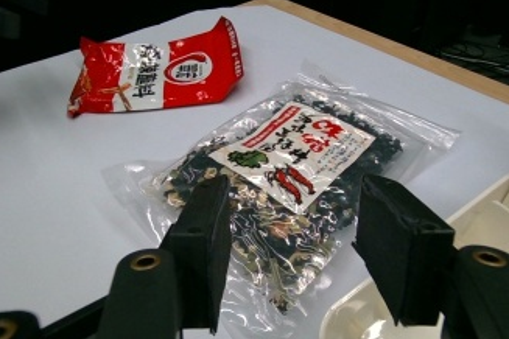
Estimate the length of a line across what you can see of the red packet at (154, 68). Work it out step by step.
Physical size ~ 19.9 cm
Edge pixels: (78, 80), (240, 56)
Size in the image = sqrt((240 - 78)**2 + (80 - 56)**2) = 164 px
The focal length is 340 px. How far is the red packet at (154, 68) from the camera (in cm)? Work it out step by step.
Depth = focal length * physical size / size in the image = 340 * 19.9 / 164 = 41.3 cm
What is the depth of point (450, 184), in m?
0.297
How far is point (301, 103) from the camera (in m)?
0.363
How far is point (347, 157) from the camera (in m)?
0.297
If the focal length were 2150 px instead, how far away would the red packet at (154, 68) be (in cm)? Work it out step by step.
Depth = focal length * physical size / size in the image = 2150 * 19.9 / 164 = 260.9 cm
